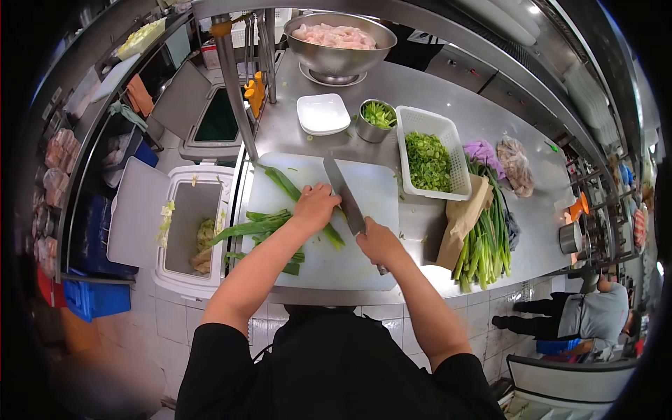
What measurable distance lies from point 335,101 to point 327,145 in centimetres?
14.6

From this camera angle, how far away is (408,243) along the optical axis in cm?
59.9

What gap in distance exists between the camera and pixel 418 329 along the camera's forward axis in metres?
0.353

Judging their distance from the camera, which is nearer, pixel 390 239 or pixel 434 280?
pixel 390 239

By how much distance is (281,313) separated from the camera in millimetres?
1245

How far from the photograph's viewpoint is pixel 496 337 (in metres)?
1.605

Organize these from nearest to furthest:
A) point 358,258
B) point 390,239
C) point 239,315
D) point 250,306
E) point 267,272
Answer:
point 239,315 → point 250,306 → point 267,272 → point 390,239 → point 358,258

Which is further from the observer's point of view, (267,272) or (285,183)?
(285,183)

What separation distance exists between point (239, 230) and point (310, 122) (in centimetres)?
36.1

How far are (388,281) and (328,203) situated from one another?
0.820 feet

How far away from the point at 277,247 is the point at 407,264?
24.1 centimetres

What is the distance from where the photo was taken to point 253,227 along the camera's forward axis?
47.9 centimetres

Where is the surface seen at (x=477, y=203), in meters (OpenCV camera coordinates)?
(0.400, -0.027, 0.556)

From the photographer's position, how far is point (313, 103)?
58.6 centimetres

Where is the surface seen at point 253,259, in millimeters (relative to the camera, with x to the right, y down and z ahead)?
(-155, 80, 339)

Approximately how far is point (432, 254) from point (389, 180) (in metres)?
0.259

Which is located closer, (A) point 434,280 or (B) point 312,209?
(B) point 312,209

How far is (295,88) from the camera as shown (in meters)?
0.698

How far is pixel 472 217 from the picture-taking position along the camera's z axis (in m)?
0.545

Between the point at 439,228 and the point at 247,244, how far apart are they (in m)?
0.558

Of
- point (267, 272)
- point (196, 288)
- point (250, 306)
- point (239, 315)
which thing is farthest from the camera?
point (196, 288)

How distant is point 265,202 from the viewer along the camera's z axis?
51.5 centimetres

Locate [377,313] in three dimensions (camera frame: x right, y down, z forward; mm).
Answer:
(234, 723, 1416)
